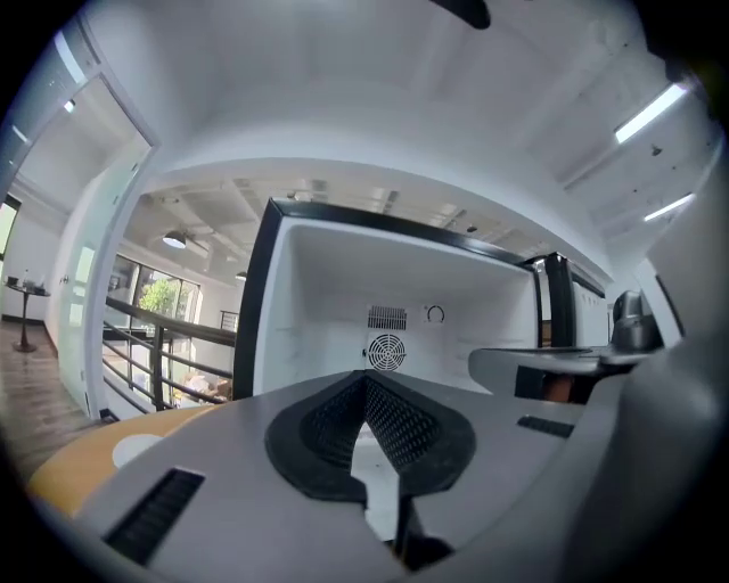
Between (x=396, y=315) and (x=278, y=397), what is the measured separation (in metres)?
0.32

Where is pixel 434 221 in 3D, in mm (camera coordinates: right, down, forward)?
(1608, -1461, 3479)

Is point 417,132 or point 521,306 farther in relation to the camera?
point 417,132

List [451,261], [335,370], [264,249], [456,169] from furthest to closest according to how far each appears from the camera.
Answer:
[456,169] > [335,370] > [451,261] > [264,249]

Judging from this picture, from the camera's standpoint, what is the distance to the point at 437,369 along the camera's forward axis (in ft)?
1.17

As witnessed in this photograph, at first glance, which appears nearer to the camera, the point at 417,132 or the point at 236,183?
the point at 417,132

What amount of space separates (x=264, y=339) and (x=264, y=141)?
1554mm

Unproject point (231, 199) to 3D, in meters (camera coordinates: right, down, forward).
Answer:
(-2.597, -1.785, 2.790)

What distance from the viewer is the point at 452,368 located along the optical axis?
1.158 ft

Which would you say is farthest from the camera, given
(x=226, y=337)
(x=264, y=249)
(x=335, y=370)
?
(x=226, y=337)

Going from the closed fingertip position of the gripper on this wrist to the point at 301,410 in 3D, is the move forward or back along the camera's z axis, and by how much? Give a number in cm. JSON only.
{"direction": "back", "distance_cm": 4.9}

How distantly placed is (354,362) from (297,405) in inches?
11.31

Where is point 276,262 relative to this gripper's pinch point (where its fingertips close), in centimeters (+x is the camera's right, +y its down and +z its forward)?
(-8.4, -7.7, 3.6)

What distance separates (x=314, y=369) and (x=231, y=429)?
0.30 metres

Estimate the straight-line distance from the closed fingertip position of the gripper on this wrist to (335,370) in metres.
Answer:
0.25

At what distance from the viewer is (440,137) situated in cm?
119.6

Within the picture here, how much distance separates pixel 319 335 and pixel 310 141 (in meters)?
1.36

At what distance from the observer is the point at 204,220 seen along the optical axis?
10.647 feet

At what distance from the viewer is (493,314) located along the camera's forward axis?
27.2cm

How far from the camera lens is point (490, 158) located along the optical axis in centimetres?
126.4

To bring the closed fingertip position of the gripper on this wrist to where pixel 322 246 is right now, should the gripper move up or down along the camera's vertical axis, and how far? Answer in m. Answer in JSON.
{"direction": "up", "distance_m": 0.100}

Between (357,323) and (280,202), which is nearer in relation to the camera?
(280,202)

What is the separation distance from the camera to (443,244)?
0.18 meters

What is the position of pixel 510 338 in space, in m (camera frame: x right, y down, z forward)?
(0.250, 0.085, 0.230)

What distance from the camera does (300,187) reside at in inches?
102.08

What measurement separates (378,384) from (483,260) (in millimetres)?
196

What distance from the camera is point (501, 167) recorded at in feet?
4.16
